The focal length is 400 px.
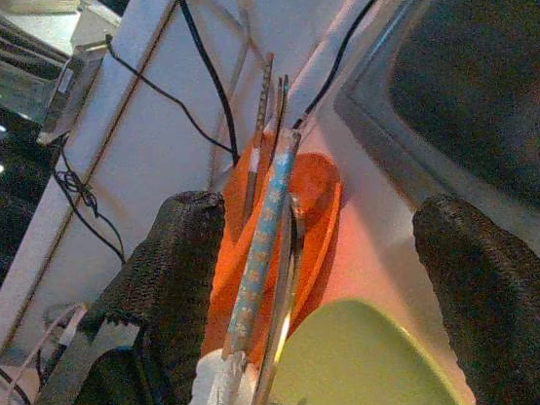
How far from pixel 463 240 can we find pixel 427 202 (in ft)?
0.057

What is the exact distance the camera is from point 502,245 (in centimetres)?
7.2

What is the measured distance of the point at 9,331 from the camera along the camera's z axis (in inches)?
24.00

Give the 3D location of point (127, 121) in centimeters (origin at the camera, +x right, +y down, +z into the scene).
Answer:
(-17.0, -9.7, 47.2)

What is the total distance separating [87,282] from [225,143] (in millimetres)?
308

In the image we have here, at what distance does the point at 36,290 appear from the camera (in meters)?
0.592

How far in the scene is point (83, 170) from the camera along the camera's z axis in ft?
1.608

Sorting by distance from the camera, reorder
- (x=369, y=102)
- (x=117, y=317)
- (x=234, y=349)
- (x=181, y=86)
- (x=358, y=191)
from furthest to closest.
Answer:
(x=181, y=86) > (x=369, y=102) > (x=358, y=191) > (x=234, y=349) > (x=117, y=317)

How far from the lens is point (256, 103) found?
18.37 inches

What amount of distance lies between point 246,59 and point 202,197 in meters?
0.386

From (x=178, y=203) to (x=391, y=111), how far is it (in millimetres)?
261

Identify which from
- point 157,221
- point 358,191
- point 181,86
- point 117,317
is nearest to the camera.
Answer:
point 117,317

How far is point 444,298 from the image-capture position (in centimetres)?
8.9

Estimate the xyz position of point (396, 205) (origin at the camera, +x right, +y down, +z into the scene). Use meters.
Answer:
(0.078, 0.002, 0.238)

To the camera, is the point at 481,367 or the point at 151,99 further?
the point at 151,99

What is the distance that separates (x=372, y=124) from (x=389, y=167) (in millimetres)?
68

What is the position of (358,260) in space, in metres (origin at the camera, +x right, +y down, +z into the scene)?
(0.055, 0.036, 0.243)

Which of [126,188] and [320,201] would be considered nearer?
[320,201]

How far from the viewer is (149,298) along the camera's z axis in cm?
6.5

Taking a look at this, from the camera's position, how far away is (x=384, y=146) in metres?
0.286

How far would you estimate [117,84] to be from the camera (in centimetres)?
44.0

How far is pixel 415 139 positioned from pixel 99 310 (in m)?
0.242

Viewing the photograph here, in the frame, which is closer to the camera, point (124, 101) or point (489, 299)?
point (489, 299)
